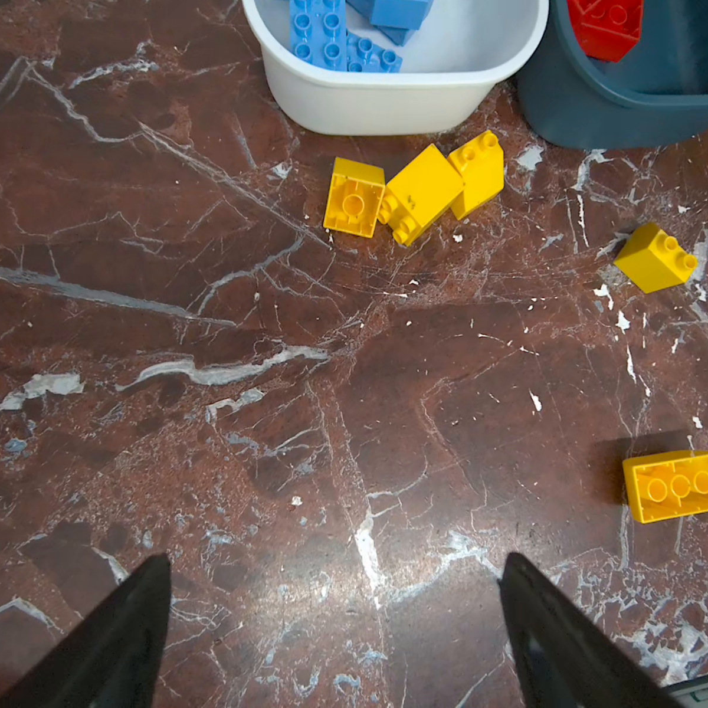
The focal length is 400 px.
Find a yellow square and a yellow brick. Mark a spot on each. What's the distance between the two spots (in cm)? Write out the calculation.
Yellow square: at (677, 485), depth ≈ 24.7 cm
Yellow brick: at (654, 261), depth ≈ 25.1 cm
Difference across the image ≈ 13.2 cm
Depth difference = 25.1 − 24.7 = 0.4 cm
Total distance = √(difference across the image² + depth difference²) = √(13.2² + 0.4²) = 13.2 cm
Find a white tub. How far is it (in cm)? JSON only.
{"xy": [477, 40], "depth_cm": 26.1}
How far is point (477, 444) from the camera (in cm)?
25.3
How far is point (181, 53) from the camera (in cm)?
25.6
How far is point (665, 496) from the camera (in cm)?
24.1
